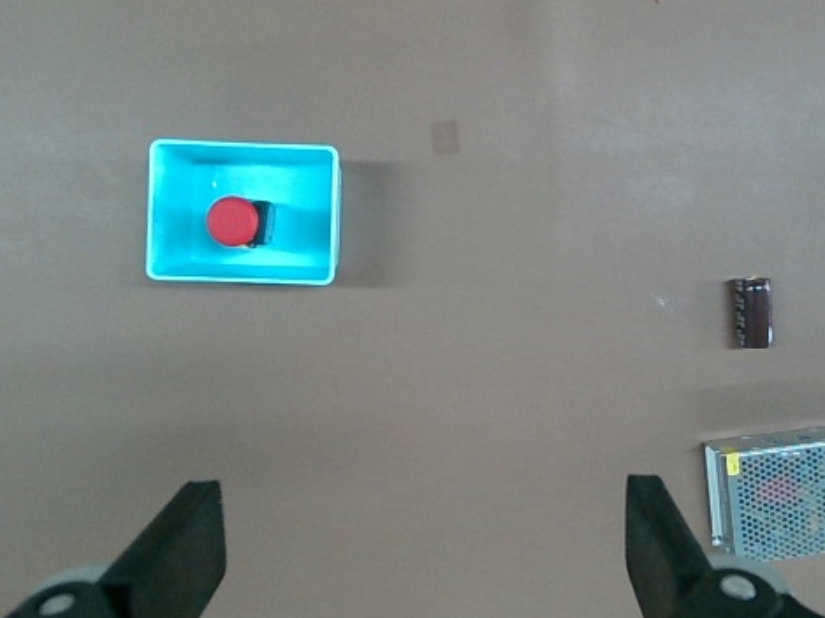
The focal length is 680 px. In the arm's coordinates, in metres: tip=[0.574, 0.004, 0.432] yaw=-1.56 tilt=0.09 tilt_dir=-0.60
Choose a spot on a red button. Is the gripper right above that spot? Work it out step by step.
Red button: at (231, 220)
Where the gripper would land: (437, 298)
Offset right in the image ~ -0.156 m
Offset up in the image ~ 0.072 m
Image right, in the arm's axes = (cos(yaw), sin(yaw)) = (cos(-1.56), sin(-1.56)) = (0.011, -1.000)
Image up, in the arm's axes = (-sin(yaw), cos(yaw)) = (1.000, 0.011)
Move = offset right * image right + offset up * image up = -0.156 * (0.011, -1.000) + 0.072 * (1.000, 0.011) = (0.070, 0.157) m
Target = tip + move = (0.574, 0.004) + (0.070, 0.157) = (0.644, 0.161) m
Distance to move = sqrt(0.070**2 + 0.157**2) = 0.172 m
Lined up (within 0.02 m)? 0.172 >= 0.02, so no
